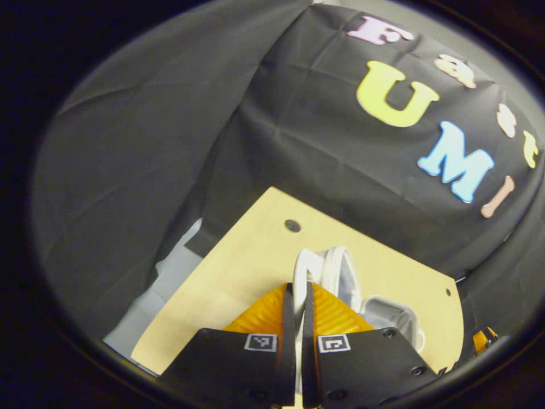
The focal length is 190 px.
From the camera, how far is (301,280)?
129 mm

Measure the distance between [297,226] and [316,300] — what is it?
51.8cm

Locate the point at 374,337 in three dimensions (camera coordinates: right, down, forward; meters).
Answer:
(0.044, 0.072, 0.052)

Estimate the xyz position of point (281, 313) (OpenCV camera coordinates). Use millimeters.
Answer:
(3, 78, 95)

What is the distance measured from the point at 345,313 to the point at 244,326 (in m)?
0.063

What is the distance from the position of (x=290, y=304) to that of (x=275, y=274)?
347 millimetres

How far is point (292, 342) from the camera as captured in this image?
2.55 inches

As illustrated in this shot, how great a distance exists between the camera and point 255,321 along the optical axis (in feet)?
0.282

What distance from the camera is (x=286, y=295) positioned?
0.119 meters

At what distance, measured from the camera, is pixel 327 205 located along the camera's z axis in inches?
32.70

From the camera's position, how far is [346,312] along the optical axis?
8.9 cm

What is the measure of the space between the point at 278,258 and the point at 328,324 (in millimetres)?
411

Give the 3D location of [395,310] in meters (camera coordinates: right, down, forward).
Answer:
(0.326, 0.336, 0.331)

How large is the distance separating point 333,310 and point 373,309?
42.6 cm

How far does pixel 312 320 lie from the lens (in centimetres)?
8.6

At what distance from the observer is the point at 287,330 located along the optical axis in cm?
7.5

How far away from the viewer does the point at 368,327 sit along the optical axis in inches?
2.67
